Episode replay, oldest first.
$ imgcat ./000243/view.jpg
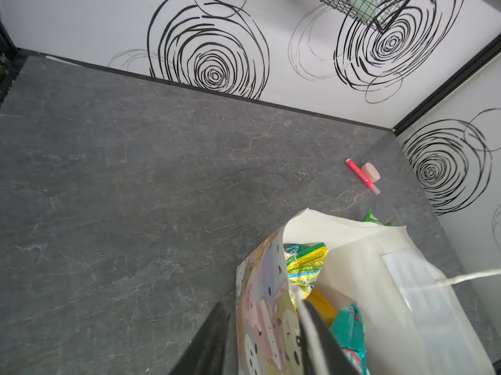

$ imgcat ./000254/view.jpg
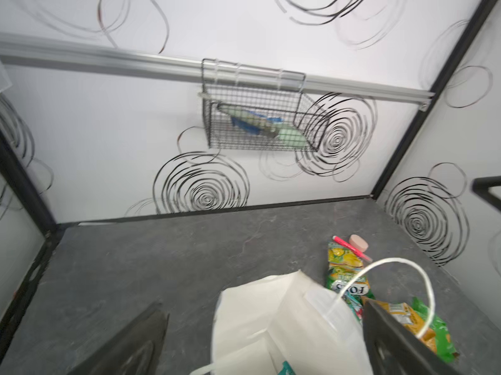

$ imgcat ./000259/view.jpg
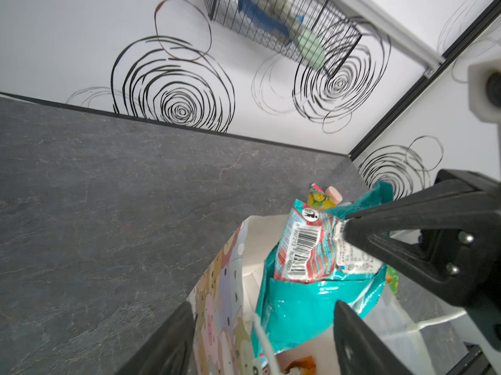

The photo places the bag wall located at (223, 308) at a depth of 163 mm.
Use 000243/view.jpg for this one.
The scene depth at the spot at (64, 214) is 356 mm.
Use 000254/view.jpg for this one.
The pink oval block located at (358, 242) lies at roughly 666 mm from the camera.
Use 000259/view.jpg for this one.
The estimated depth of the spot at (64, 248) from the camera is 350 mm.
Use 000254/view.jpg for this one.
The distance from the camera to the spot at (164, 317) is 96 mm.
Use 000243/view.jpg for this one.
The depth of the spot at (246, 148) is 537 mm.
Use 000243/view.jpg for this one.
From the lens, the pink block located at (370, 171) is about 612 mm away.
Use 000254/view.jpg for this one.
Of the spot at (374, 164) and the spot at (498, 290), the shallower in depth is the spot at (498, 290).
